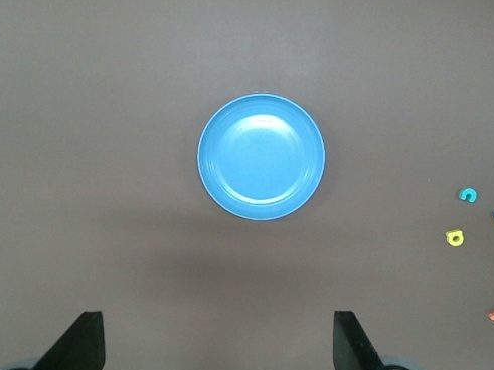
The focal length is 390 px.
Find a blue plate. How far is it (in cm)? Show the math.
Position in the image: (260, 157)
Edge pixels: (197, 156), (324, 156)
Size in pixels = 324 - 197 = 127 px
True size ≈ 19.7 cm
Distance from the camera = focal length · true size / size in pixels = 390 · 19.7 / 127 = 60.5 cm
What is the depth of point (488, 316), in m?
0.660
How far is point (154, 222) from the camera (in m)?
0.644
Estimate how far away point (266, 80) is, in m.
0.615
